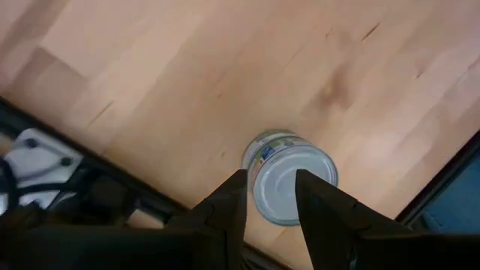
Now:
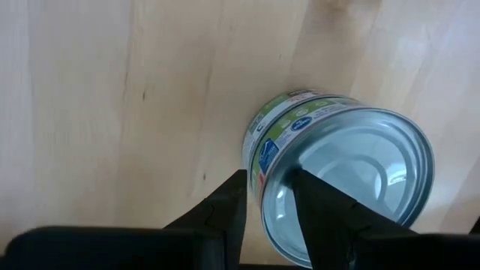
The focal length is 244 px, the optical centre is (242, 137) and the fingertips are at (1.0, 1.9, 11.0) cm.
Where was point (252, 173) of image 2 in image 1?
[253, 160]
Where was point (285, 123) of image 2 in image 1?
[280, 141]
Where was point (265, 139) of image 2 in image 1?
[267, 145]
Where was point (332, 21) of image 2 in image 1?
[323, 106]
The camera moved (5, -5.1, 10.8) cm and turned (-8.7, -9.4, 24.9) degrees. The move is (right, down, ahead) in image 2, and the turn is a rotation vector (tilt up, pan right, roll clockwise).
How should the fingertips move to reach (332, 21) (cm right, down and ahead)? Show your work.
Same point in image 1: (323, 106)
Lens distortion: small
With the camera's turn undone = (323, 106) rotated by (8.7, 9.4, -24.9) degrees = (342, 20)
Parallax in x = 342 − 332 = 10 px
Pixels from centre = 342 − 242 = 100 px
Depth = (focal length × move right − pixels from centre × move ahead) ÷ parallax = (244 × 5 − 100 × 10.8) ÷ 10 = (1220 − 1080) ÷ 10 = 140 ÷ 10 = 14.0 cm
Right of the camera = (x − centre x) × depth ÷ focal length = (332 − 242) × 14.0 ÷ 244 = 5.2 cm
Down from the camera = (y − centre y) × depth ÷ focal length = (21 − 137) × 14.0 ÷ 244 = -6.7 cm
From the fingertips = (right, down, depth) − fingertips = (5.2, -6.7, 14.0) − (1.0, 1.9, 11.0) = (4.2, -8.6, 3.0) cm
Would the fingertips close on that exact spot? no
